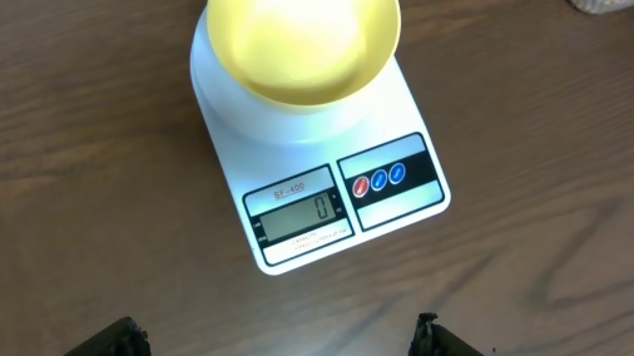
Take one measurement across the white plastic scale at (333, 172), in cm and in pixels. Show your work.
Actual size ≈ 15.0 cm
Edge pixels: (217, 153), (404, 81)
Apparent size = sqrt((404 - 217)^2 + (153 - 81)^2) = 200 px
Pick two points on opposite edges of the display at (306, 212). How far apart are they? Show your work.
Actual size ≈ 5.1 cm
Edge pixels: (264, 229), (331, 204)
Apparent size = sqrt((331 - 264)^2 + (229 - 204)^2) = 72 px
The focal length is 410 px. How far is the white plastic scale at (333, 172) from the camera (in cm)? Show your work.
Depth = focal length * actual size / apparent size = 410 * 15.0 / 200 = 30.8 cm
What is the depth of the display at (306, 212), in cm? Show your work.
Depth = focal length * actual size / apparent size = 410 * 5.1 / 72 = 29.0 cm
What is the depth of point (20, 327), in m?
0.294
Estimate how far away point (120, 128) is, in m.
0.320
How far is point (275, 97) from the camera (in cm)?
27.7
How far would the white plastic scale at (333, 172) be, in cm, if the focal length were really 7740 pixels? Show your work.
Depth = focal length * actual size / apparent size = 7740 * 15.0 / 200 = 580.5 cm
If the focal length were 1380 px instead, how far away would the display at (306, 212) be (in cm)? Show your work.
Depth = focal length * actual size / apparent size = 1380 * 5.1 / 72 = 97.7 cm
